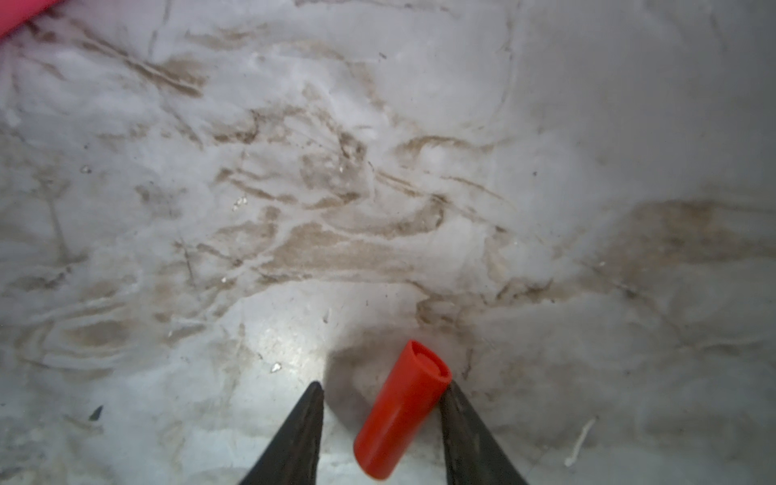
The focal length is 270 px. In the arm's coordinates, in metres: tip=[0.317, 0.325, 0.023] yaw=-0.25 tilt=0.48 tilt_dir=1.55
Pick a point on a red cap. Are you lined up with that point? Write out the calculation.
Red cap: at (401, 411)
Where the gripper would land: (379, 395)
Error right in the image ≈ 0.008 m
Error up in the image ≈ -0.001 m
Image right, in the arm's axes = (cos(yaw), sin(yaw)) = (cos(-0.25), sin(-0.25)) = (0.969, -0.247)
Image up, in the arm's axes = (-sin(yaw), cos(yaw)) = (0.247, 0.969)
Move = error right * image right + error up * image up = 0.008 * (0.969, -0.247) + (-0.001) * (0.247, 0.969) = (0.008, -0.003) m
Target = tip + move = (0.317, 0.325) + (0.008, -0.003) = (0.325, 0.322) m
Distance to move = sqrt(0.008^2 + (-0.003)^2) = 0.009 m
Lined up (within 0.02 m)? 0.009 < 0.02, so yes
